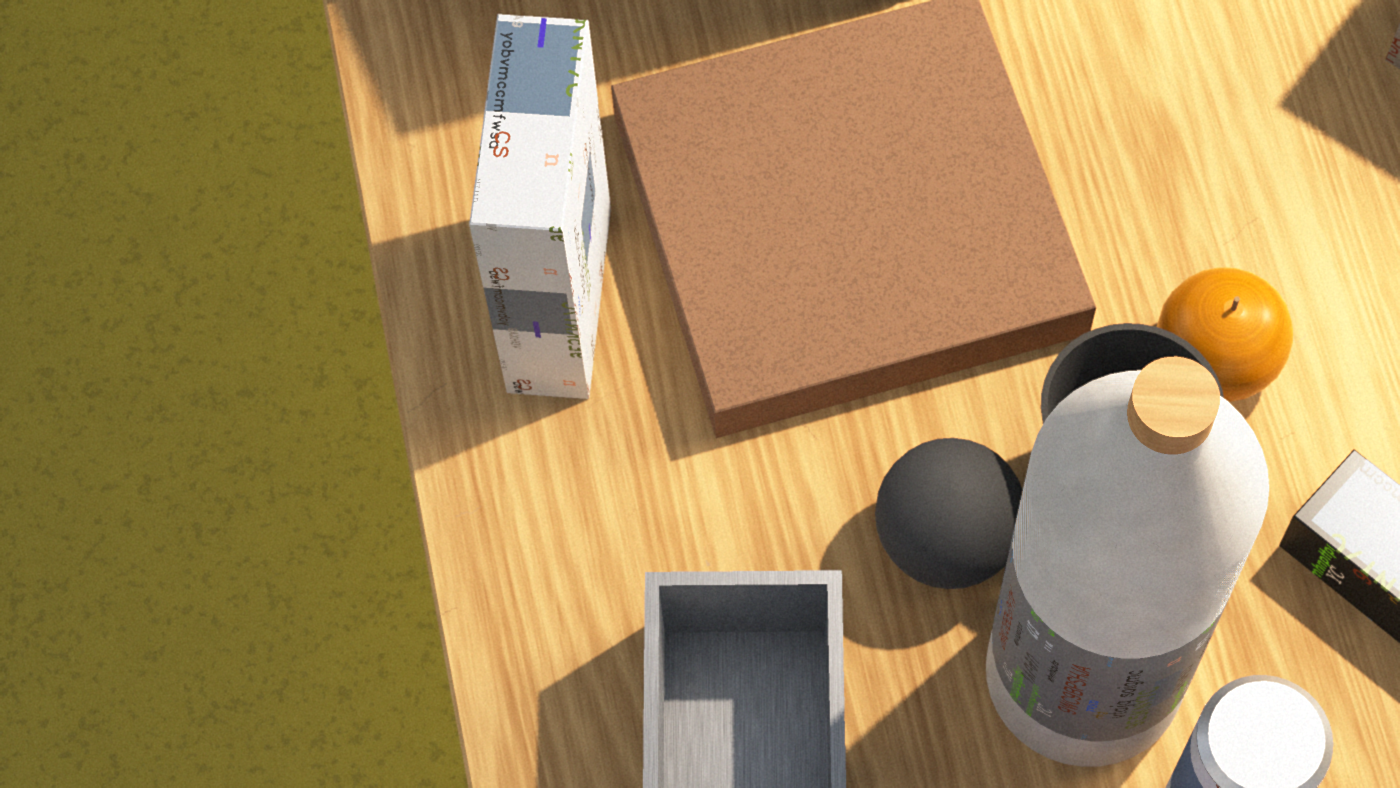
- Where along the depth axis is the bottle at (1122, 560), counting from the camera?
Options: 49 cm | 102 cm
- 102 cm
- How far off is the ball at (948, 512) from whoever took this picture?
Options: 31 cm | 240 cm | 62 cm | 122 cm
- 122 cm
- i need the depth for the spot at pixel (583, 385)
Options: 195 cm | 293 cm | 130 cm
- 130 cm
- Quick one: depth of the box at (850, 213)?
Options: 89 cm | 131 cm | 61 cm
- 131 cm
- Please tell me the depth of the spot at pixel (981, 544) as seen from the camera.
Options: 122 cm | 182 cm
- 122 cm
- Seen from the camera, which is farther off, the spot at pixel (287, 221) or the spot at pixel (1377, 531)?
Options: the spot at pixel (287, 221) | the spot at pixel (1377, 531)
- the spot at pixel (287, 221)
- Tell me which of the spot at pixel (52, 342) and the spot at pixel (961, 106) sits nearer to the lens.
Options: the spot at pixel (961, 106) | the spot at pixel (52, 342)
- the spot at pixel (961, 106)
